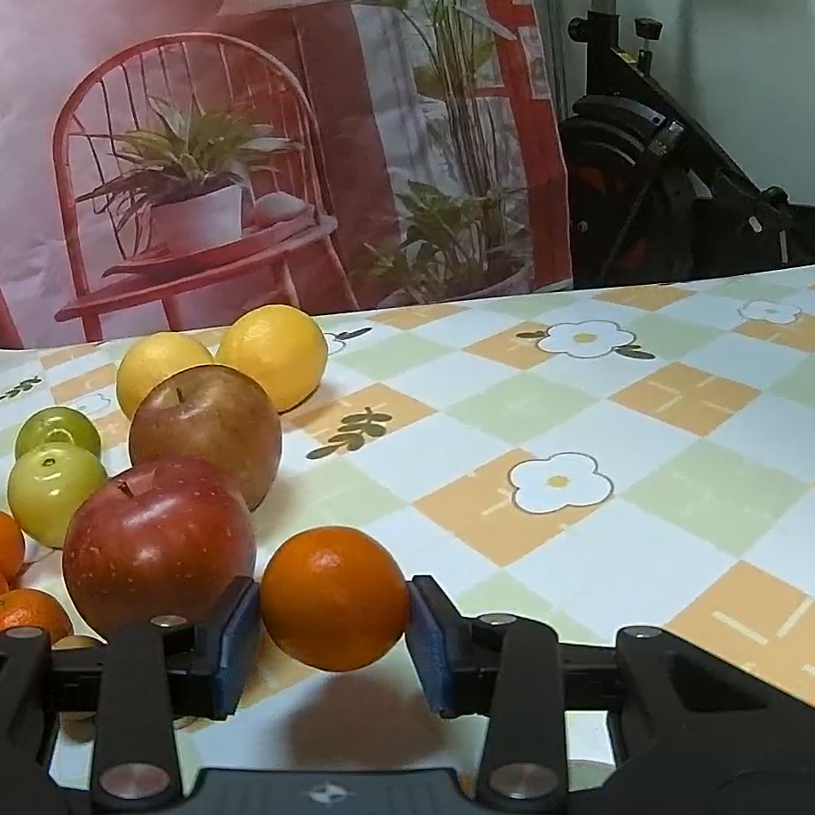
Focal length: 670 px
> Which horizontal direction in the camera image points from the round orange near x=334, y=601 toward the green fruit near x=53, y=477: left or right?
left
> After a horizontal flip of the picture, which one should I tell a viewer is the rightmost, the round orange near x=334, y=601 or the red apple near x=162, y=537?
the red apple
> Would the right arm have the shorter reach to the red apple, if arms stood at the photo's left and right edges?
no
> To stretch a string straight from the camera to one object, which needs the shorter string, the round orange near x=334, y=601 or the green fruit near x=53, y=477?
the round orange
